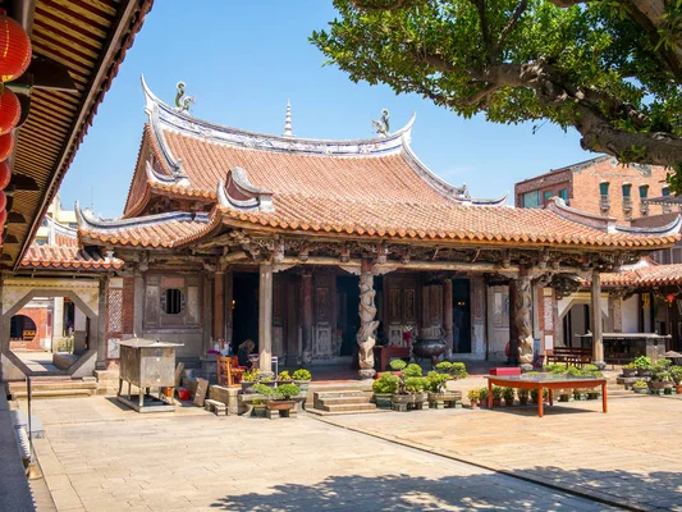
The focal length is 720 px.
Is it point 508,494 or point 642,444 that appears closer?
point 508,494

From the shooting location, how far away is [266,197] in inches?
502

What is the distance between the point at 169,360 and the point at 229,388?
45.8 inches

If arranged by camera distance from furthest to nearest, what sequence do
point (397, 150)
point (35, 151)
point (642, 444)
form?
point (397, 150)
point (642, 444)
point (35, 151)

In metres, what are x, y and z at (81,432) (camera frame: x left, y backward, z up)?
(3.79, -10.56, -2.57)

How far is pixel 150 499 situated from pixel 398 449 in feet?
11.5

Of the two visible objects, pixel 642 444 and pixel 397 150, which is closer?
pixel 642 444

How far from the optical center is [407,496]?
6.72 metres

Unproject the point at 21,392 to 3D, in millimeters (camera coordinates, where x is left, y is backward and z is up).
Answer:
(6251, -14142, -2663)

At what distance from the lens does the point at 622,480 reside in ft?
23.8

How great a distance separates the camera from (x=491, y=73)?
19.6ft

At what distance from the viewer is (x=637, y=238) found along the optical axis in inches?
616

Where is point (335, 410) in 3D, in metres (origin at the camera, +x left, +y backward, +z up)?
(0.09, -12.59, -2.68)

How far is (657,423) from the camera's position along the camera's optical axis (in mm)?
11307

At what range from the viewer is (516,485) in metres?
7.18

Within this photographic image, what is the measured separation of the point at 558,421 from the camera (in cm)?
1146

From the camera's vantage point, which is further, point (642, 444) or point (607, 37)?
point (642, 444)

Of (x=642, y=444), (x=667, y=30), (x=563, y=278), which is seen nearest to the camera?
(x=667, y=30)

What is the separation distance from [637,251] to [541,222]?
225 centimetres

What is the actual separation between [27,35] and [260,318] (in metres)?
10.2

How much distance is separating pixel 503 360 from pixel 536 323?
1.35m

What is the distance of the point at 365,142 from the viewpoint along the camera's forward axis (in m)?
23.1

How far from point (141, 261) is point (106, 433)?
554 centimetres
